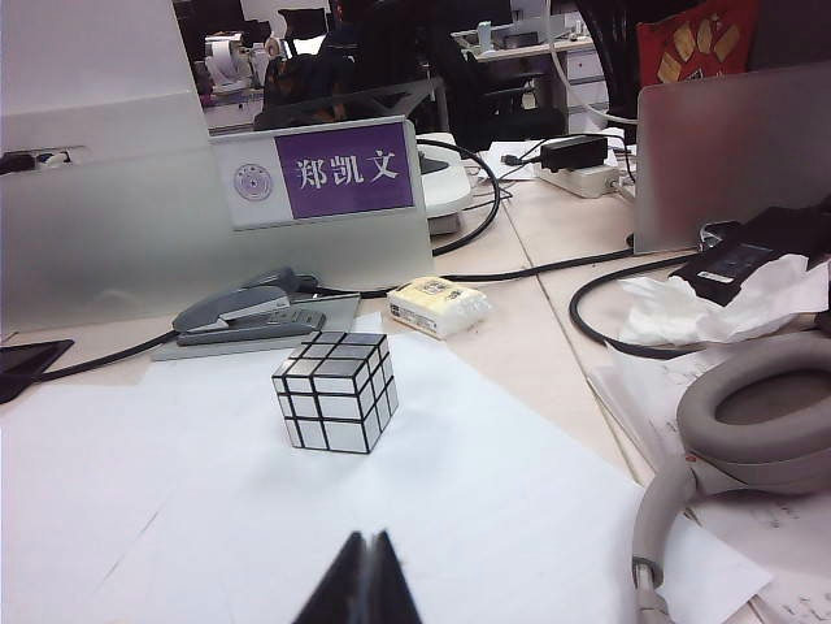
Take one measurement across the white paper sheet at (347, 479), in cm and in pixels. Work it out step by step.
Real size ≈ 40.8 cm
Edge pixels: (9, 479), (627, 479)
Apparent size = 627 − 9 = 618 px
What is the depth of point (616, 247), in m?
0.640
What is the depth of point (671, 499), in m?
0.287
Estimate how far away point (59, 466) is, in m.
0.415
